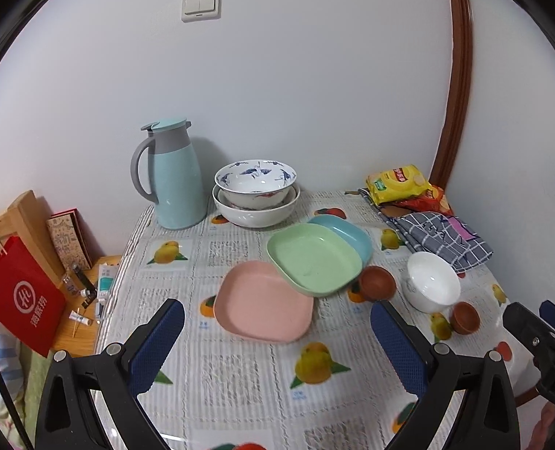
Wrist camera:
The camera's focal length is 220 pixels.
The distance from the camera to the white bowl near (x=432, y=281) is 13.6 in.
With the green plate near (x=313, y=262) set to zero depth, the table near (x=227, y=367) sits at -4.8 in.
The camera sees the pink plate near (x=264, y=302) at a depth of 13.1 in.
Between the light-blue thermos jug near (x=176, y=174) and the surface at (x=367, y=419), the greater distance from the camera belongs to the light-blue thermos jug near (x=176, y=174).
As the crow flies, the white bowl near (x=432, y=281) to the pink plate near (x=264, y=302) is 12.5 in.
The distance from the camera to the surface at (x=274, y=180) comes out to 21.6 in.
